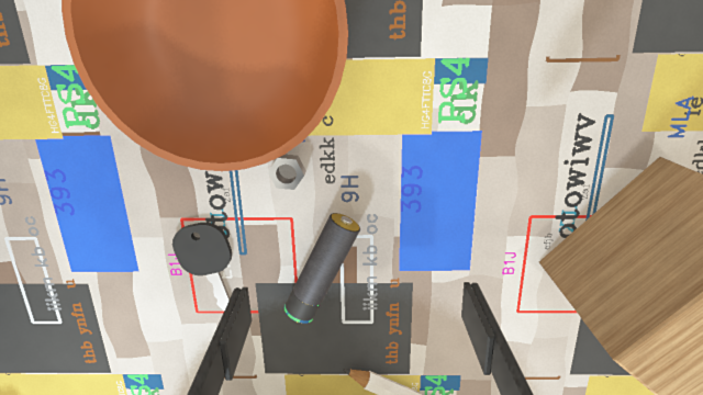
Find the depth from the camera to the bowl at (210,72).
167 mm
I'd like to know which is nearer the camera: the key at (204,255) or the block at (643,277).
the block
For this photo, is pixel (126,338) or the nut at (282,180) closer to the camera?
the nut at (282,180)
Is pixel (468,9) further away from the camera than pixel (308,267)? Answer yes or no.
no
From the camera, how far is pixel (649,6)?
159 mm
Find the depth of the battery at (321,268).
184 mm
